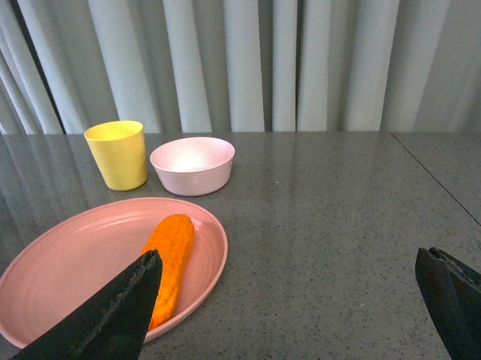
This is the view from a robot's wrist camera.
Question: how far sideways is the plate seen at [83, 252] from the tool tip
[centimeters]
Answer: 19 left

Question: What is the distance that the fingertips are from the orange corn seen at [173, 235], in centimeters? Digits only.
Answer: 22

Question: The cup seen at [115, 142] is to the right of the end effector, true?
Answer: No

Question: If the gripper moves 10 cm in the direction it points, is it still short of the plate seen at [83, 252], or not?
Answer: Yes

